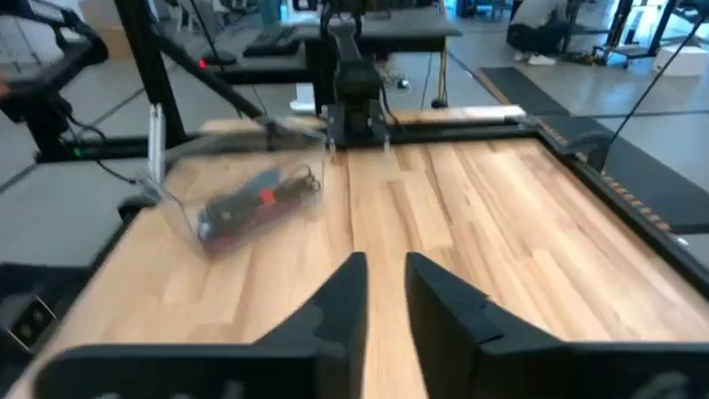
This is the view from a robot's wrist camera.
1. What is the depth value of the tray at x=253, y=200?
1: 506 mm
2: 853 mm
1
2. Could you estimate how far point x=656, y=61 is from the camera?
1: 3768 mm
2: 2053 mm
1
3. How much distance lies between the tray at x=253, y=200 and point x=223, y=78, point to point?
1: 392 mm
2: 228 mm
3: 1157 mm
4: 673 mm
4
4. How big is the depth gap between point x=496, y=272 and point x=435, y=278?
1: 366 mm
2: 128 mm
3: 216 mm
4: 618 mm
1
5. Say which is nearer to the lens: point x=223, y=78 or point x=570, y=305.
1: point x=223, y=78
2: point x=570, y=305
2
6. Depth reading at point x=433, y=18?
1: 4110 mm
2: 1134 mm
3: 2159 mm
4: 7825 mm
2
7. What distance separates point x=526, y=248 from the camera?
1: 824 mm
2: 484 mm
2
8. What distance is there between point x=433, y=18 and point x=656, y=61?
1: 8473 mm
2: 3995 mm
2
